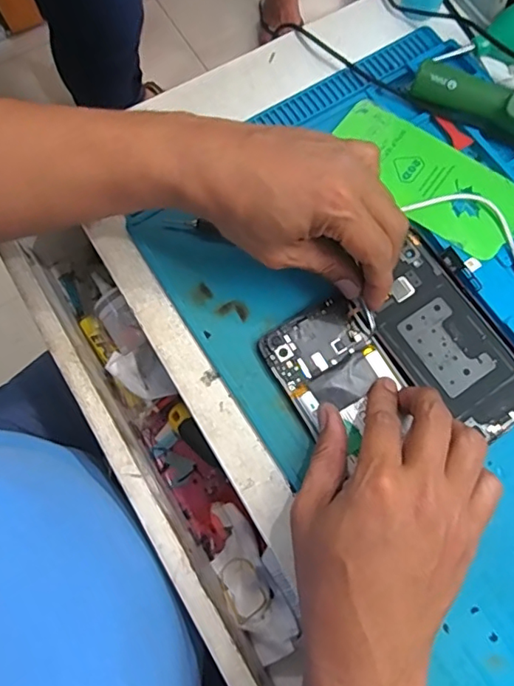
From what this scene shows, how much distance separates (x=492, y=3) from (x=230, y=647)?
1.745 feet

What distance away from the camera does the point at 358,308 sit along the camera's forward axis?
1.225ft

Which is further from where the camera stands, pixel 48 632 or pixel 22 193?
pixel 22 193

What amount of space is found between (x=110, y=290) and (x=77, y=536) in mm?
211

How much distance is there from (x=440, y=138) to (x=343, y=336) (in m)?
0.19

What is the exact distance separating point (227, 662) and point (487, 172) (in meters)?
0.39

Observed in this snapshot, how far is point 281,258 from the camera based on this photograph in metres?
0.33

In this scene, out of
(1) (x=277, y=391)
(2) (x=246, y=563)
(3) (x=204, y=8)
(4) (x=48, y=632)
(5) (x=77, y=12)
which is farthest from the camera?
(3) (x=204, y=8)

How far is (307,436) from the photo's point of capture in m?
0.37

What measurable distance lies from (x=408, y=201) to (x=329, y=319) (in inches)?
4.44

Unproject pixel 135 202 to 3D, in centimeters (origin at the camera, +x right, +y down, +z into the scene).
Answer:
(-7.5, -8.7, 33.6)

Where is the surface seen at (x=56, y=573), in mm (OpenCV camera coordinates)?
(-107, 123, 308)

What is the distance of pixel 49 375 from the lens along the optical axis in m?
0.58

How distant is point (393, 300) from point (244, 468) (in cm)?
15.7

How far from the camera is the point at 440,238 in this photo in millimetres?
397

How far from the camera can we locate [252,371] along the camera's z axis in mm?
379

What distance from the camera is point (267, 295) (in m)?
0.39

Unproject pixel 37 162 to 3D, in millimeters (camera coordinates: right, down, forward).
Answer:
(-127, -105, 316)

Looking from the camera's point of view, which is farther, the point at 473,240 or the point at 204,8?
the point at 204,8

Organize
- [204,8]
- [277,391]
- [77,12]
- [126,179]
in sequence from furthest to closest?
1. [204,8]
2. [77,12]
3. [277,391]
4. [126,179]

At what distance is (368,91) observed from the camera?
0.44m

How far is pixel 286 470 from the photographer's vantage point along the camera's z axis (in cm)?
36.6

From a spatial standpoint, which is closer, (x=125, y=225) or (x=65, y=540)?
(x=65, y=540)
